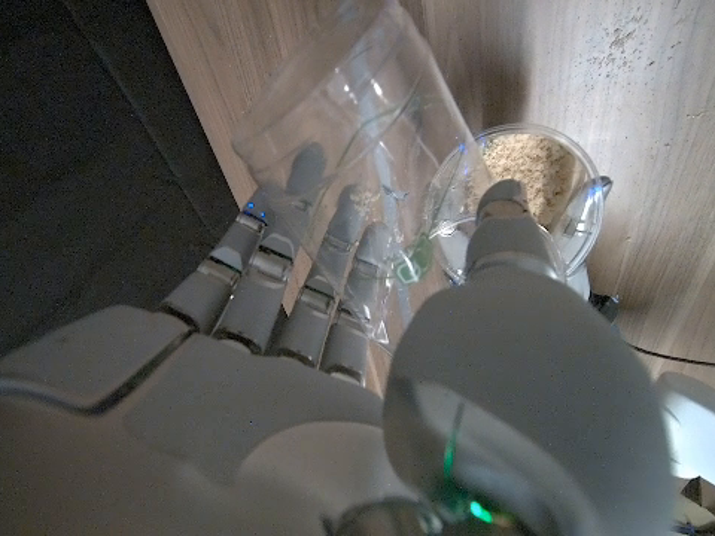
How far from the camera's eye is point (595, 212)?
0.215 metres

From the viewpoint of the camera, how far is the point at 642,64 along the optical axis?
0.318m

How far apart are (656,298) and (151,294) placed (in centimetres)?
64.7

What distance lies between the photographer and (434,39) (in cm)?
35.1

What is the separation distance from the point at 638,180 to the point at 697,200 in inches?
2.21

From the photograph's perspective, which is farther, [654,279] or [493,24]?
[654,279]

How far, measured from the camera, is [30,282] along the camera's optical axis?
1.012ft

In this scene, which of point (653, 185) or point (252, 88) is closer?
point (653, 185)

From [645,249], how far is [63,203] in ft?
2.155

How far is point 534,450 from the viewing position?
4.4cm

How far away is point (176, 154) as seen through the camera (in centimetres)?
46.2

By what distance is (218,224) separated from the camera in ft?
1.735

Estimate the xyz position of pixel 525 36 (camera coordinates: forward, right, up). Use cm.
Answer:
(33.0, 15.4, 19.9)

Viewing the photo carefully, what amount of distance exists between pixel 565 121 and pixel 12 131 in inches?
21.67

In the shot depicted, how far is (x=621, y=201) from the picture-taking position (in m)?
0.390

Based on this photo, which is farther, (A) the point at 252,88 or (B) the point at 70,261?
(A) the point at 252,88

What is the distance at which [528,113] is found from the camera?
1.201 ft

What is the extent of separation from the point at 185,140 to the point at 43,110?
16.9 centimetres

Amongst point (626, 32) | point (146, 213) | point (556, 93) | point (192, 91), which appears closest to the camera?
point (626, 32)

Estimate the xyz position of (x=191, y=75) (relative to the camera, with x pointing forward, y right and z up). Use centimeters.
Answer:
(45.7, -23.6, 25.1)

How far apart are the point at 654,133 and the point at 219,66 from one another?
493 millimetres

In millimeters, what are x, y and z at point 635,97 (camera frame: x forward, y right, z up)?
(333, 254, 144)

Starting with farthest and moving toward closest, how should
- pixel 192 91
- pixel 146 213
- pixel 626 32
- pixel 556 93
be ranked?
pixel 192 91 > pixel 146 213 > pixel 556 93 > pixel 626 32
